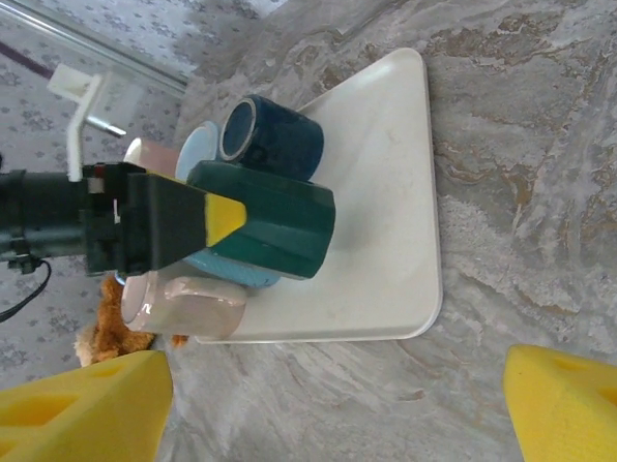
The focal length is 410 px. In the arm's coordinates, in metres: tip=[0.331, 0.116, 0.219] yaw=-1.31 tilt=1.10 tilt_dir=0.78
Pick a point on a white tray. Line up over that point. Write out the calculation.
White tray: pixel (400, 162)
Spot straight below the gripper: (593, 382)
Error right in the picture ≈ -0.105 m
Error up in the picture ≈ 0.189 m
Picture right, in the arm's axes = (cos(yaw), sin(yaw)) = (cos(-1.31), sin(-1.31)) = (0.258, -0.966)
Picture up, in the arm's axes = (-sin(yaw), cos(yaw)) = (0.966, 0.258)
Move = error right * picture right + error up * picture up = -0.105 * (0.258, -0.966) + 0.189 * (0.966, 0.258) = (0.155, 0.150) m
Target = tip + move = (0.331, 0.116) + (0.155, 0.150) = (0.486, 0.266) m
Length of the move = sqrt(0.155^2 + 0.150^2) = 0.216 m
Already lined up (within 0.02 m)? 0.216 >= 0.02, so no
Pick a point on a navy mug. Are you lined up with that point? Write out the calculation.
Navy mug: pixel (271, 136)
Spot straight below the gripper: (593, 382)
Error right in the picture ≈ -0.212 m
Error up in the picture ≈ 0.242 m
Picture right, in the arm's axes = (cos(yaw), sin(yaw)) = (cos(-1.31), sin(-1.31)) = (0.258, -0.966)
Picture up, in the arm's axes = (-sin(yaw), cos(yaw)) = (0.966, 0.258)
Move = error right * picture right + error up * picture up = -0.212 * (0.258, -0.966) + 0.242 * (0.966, 0.258) = (0.179, 0.267) m
Target = tip + move = (0.331, 0.116) + (0.179, 0.267) = (0.510, 0.383) m
Length of the move = sqrt(0.179^2 + 0.267^2) = 0.321 m
Lined up (within 0.02 m)? 0.321 >= 0.02, so no
